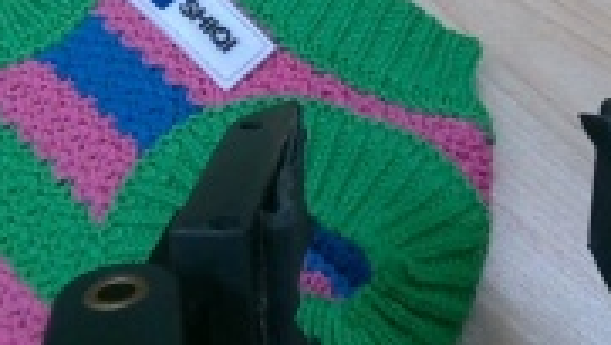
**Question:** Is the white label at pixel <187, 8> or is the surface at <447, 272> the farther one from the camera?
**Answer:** white label at pixel <187, 8>

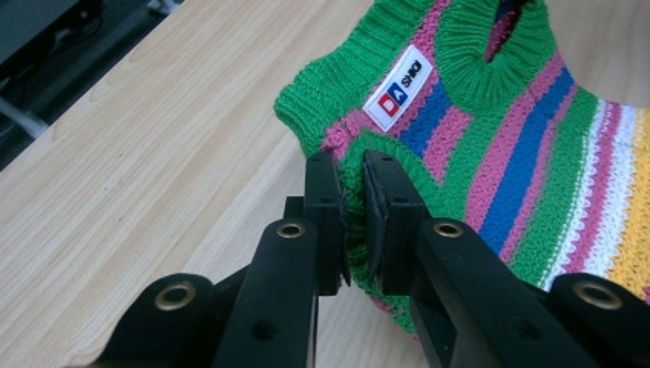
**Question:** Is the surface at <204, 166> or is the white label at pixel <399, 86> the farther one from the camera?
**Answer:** surface at <204, 166>

